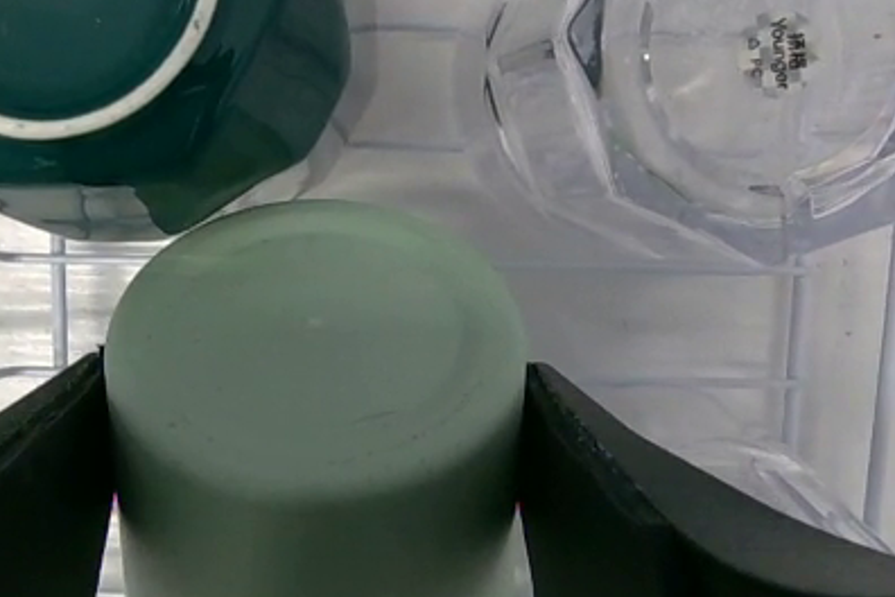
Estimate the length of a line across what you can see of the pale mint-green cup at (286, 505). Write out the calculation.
Physical span ≈ 5.6 cm
Edges: (120, 505), (514, 505)
Span in the image = 514 - 120 = 394 px
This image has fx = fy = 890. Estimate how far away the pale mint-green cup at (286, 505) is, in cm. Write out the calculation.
Depth = focal length × physical span / span in the image = 890 × 5.6 / 394 = 12.6 cm
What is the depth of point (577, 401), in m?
0.122
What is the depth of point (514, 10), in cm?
17.1
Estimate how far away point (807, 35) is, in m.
0.131
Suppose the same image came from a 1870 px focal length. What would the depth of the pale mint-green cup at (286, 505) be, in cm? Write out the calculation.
Depth = focal length × physical span / span in the image = 1870 × 5.6 / 394 = 26.6 cm
